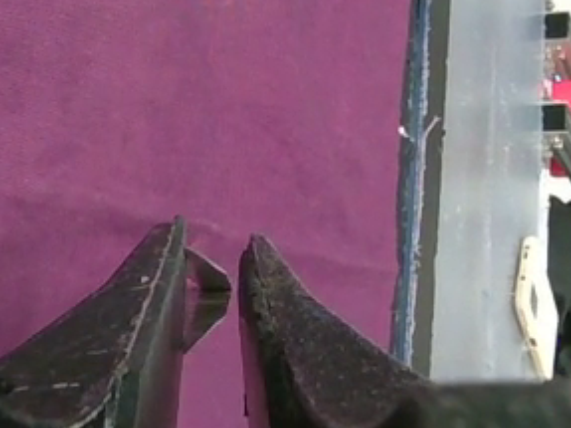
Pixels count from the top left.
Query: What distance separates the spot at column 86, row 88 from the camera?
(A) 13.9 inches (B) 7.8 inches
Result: B
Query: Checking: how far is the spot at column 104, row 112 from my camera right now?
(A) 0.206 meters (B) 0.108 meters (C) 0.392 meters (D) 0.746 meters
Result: A
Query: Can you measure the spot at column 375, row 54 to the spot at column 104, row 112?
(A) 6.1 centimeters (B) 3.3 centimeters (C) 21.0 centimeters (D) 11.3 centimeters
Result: C
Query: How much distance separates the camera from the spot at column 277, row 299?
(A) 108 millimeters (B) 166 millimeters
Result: A
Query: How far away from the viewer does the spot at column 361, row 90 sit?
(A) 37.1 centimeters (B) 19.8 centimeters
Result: A
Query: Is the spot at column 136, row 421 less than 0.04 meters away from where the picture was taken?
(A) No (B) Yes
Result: A
